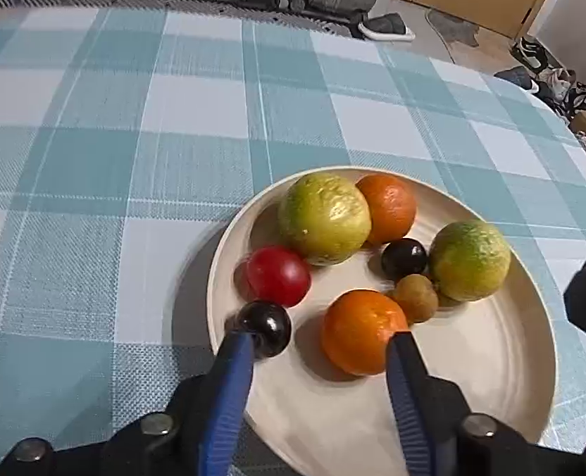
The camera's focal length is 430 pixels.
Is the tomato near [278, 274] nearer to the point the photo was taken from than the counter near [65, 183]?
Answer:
Yes.
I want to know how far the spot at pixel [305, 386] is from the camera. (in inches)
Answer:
8 in.
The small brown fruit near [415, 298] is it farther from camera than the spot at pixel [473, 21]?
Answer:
No.
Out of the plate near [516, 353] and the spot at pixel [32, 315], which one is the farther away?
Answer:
The plate near [516, 353].
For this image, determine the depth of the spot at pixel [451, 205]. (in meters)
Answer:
0.27 m.
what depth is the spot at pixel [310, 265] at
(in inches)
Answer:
9 in.
